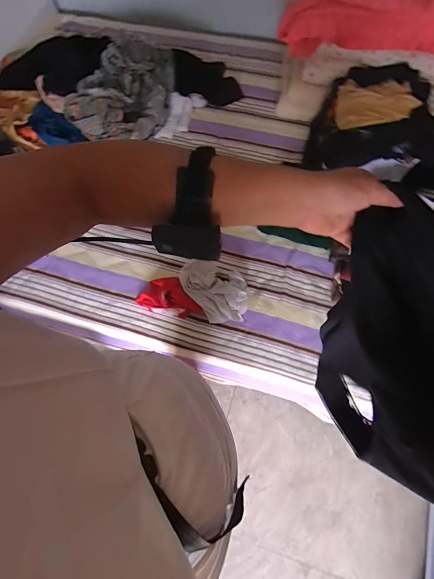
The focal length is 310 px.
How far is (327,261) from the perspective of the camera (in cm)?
101.6

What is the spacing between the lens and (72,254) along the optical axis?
1.078m

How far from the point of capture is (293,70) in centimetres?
123.1

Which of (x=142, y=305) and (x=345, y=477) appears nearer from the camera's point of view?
(x=142, y=305)

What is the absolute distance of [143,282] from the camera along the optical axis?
102.2 cm

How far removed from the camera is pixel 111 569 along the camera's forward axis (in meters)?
0.191

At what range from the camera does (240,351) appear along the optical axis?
96.1 centimetres

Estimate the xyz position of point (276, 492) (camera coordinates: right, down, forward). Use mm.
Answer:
(222, 763, 1178)

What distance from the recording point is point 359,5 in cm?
90.7

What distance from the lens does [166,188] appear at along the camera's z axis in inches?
13.22

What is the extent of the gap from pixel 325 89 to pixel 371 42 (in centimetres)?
18.3

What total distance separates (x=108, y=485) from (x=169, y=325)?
30.40 inches

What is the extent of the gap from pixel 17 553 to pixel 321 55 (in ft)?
4.434

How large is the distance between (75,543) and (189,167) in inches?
11.76

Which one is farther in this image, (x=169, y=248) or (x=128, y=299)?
(x=128, y=299)

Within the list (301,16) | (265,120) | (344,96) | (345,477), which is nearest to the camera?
(301,16)

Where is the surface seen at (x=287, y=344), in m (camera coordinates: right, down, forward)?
(0.211, 0.164, 0.940)

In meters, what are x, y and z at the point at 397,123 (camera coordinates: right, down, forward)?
(0.562, -0.518, 0.977)

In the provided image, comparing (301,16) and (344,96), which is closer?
(301,16)

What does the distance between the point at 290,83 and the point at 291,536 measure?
1.707 metres

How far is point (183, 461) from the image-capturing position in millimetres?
303

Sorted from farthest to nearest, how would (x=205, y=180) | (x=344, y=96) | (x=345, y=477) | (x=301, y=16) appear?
(x=345, y=477) > (x=344, y=96) > (x=301, y=16) > (x=205, y=180)

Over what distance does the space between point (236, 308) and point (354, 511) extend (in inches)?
35.91
